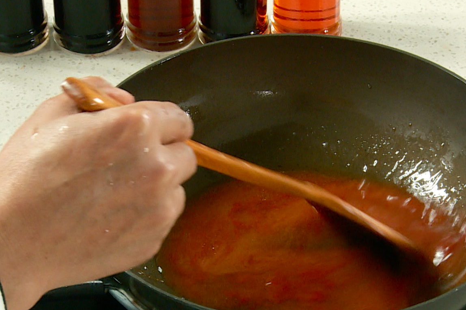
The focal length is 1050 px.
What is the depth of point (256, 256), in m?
0.678
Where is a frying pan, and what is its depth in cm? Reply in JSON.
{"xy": [336, 139], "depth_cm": 76.7}
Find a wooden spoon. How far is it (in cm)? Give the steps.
Position in the image: (250, 171)
Opposite edges: (62, 84), (418, 250)
Span in pixels = √((418 - 62)² + (250 - 84)²) = 393 px
Actual span ≈ 23.9 cm
Distance from the camera = focal length × actual span / span in pixels = 1050 × 23.9 / 393 = 63.9 cm
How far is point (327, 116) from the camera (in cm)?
76.4
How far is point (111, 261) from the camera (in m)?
0.542
